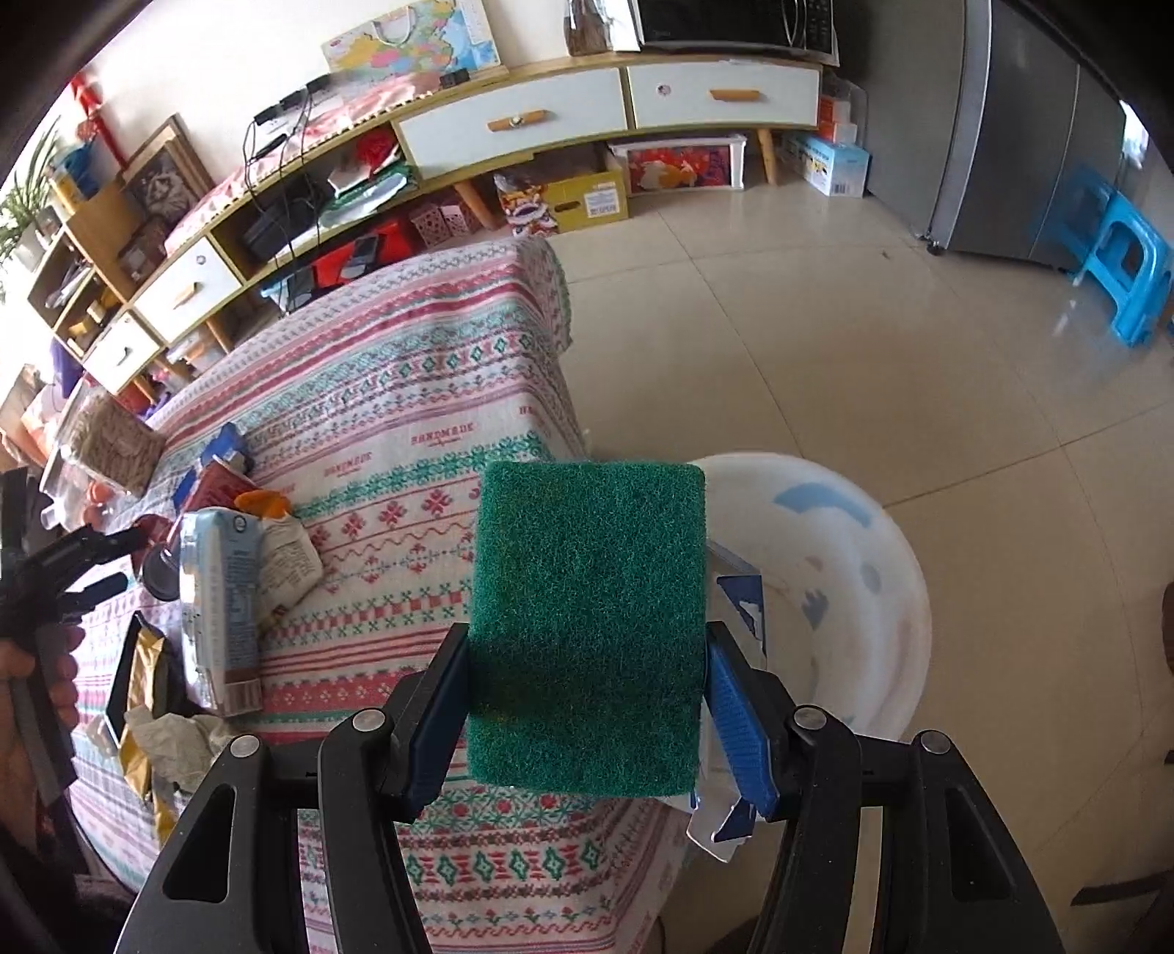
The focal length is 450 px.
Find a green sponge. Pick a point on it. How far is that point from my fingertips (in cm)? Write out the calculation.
Where the fingertips would meet: pixel (593, 641), depth ≈ 12.9 cm
Green sponge: pixel (588, 574), depth ≈ 10.7 cm
Forward = object depth − fingertip depth = 10.7 − 12.9 = -2.2 cm
Right of the fingertips ≈ -0.1 cm
Down from the fingertips ≈ -2.3 cm
Distance = √(forward² + right² + down²) = √((-2.2)² + (-0.1)² + (-2.3)²) = 3.2 cm
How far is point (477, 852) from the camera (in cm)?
16.2
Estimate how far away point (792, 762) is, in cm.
6.6
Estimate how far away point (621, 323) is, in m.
0.716
